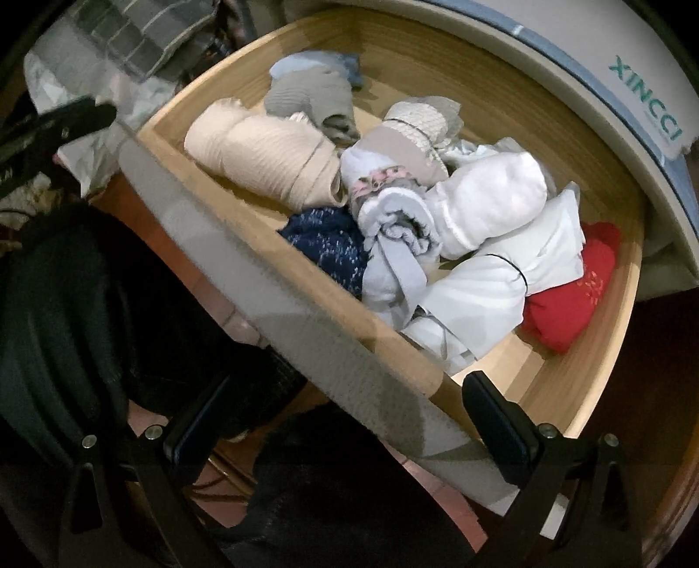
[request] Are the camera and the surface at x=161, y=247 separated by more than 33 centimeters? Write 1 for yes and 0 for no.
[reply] 1
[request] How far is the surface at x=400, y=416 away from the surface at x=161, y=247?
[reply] about 69.4 centimeters
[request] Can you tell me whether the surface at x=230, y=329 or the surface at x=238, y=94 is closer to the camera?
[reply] the surface at x=238, y=94
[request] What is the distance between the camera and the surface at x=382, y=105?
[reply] about 21.4 centimeters
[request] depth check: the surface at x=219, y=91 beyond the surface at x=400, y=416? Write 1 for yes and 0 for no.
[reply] 1
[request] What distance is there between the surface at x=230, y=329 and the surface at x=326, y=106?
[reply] about 42.2 centimeters
